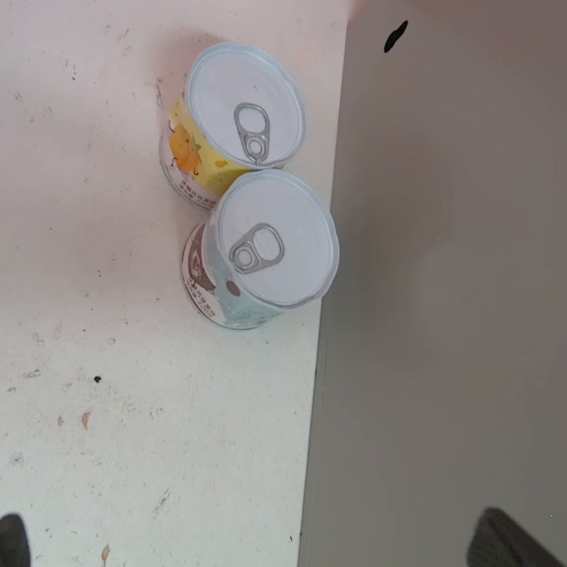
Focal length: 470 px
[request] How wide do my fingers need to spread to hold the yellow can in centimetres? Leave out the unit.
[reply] 7.1
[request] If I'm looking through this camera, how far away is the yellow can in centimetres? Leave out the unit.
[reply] 26.1
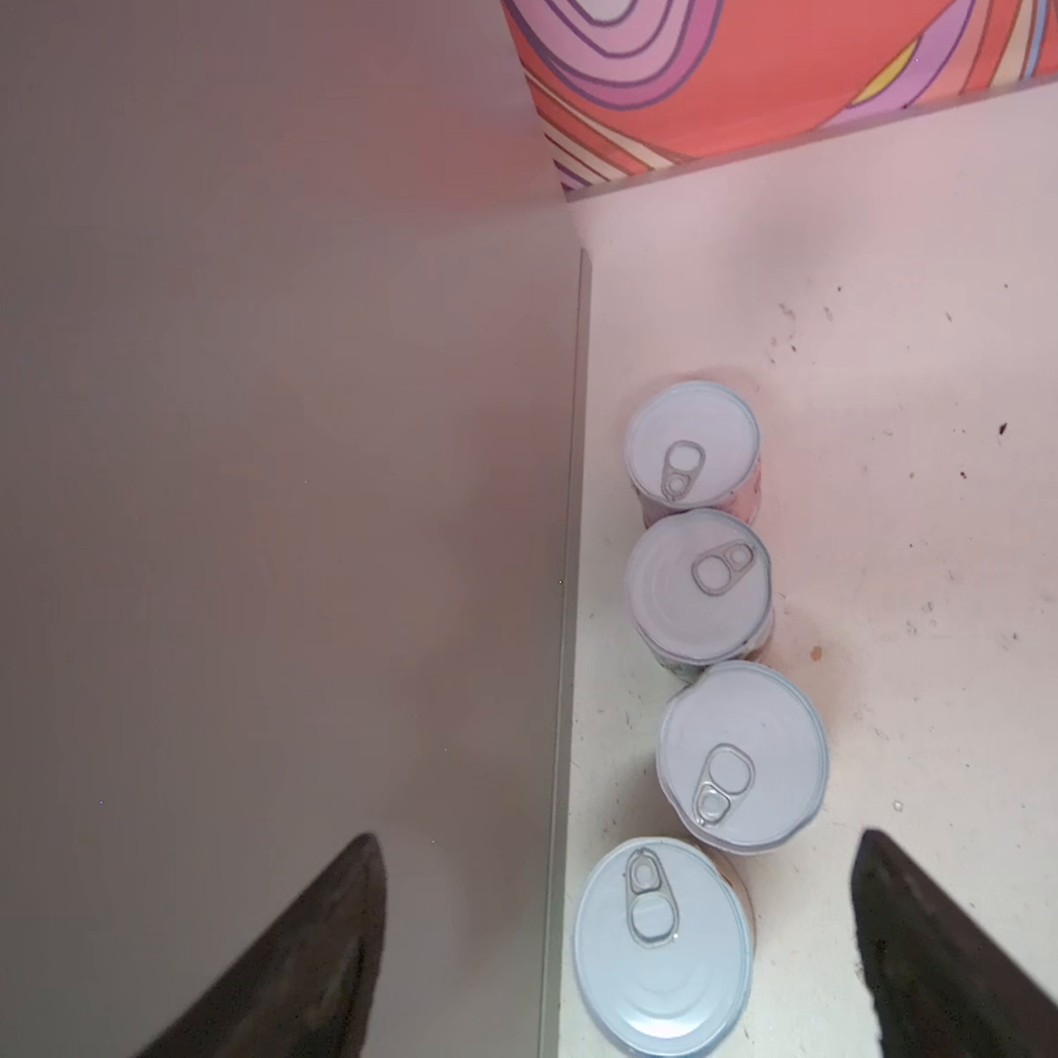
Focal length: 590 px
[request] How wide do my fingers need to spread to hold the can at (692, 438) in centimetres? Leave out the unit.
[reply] 7.4
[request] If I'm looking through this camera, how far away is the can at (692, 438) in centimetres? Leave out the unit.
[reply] 32.8
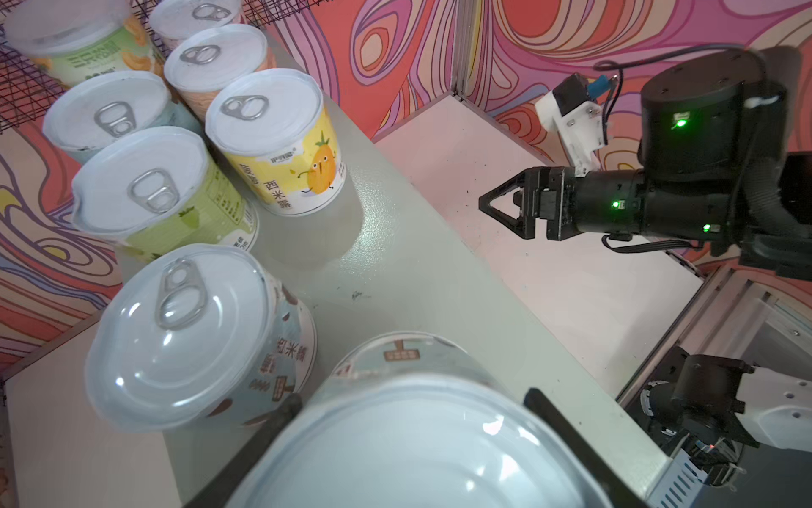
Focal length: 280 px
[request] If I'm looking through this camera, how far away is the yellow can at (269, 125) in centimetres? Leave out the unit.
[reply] 18.0
